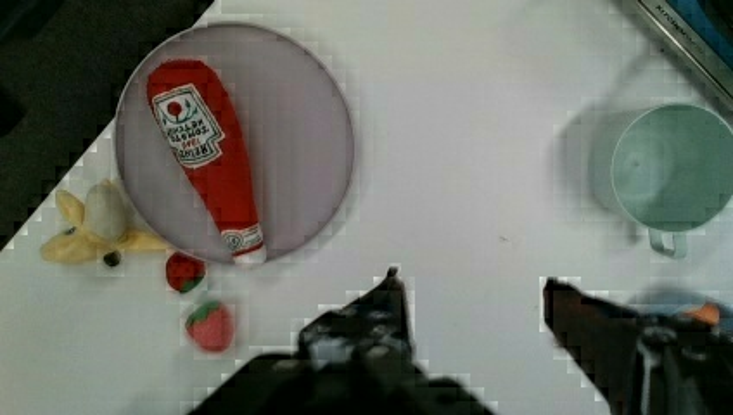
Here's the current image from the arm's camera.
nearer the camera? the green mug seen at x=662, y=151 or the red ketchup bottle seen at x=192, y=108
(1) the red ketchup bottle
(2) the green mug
(1) the red ketchup bottle
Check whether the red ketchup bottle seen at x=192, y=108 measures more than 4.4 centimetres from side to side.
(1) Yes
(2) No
(1) Yes
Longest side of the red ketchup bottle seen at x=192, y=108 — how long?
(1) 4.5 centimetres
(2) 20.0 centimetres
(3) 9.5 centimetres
(2) 20.0 centimetres
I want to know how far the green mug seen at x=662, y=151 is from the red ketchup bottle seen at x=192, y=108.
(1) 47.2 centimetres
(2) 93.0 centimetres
(1) 47.2 centimetres
